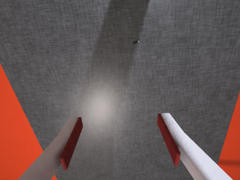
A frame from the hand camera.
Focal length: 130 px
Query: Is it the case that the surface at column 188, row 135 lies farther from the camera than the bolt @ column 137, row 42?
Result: yes
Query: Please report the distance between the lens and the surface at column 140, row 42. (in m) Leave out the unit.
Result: 0.333
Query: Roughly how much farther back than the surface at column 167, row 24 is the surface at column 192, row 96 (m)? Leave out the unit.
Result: 0.081
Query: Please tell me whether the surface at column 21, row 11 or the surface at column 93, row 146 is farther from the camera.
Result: surface at column 93, row 146
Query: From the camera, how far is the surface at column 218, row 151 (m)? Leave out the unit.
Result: 0.495
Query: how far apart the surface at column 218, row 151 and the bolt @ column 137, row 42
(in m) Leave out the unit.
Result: 0.519
